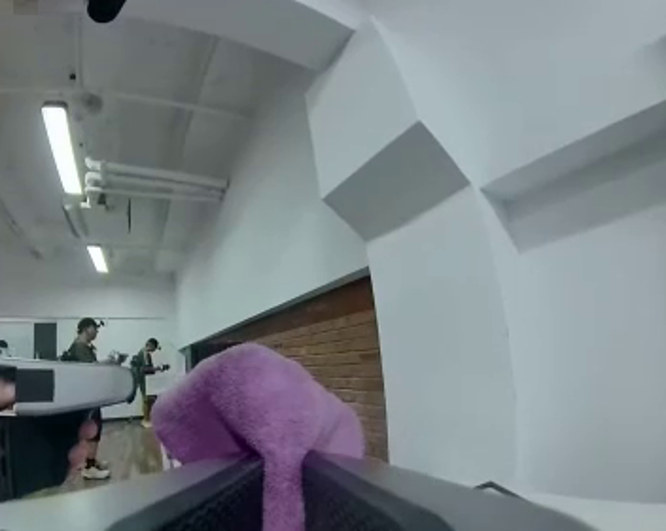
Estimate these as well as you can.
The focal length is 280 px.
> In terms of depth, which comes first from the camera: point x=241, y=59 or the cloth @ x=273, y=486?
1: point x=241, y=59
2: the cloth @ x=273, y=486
2: the cloth @ x=273, y=486
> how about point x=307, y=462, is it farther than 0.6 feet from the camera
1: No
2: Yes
1: No
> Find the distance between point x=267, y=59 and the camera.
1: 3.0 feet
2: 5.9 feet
2: 5.9 feet
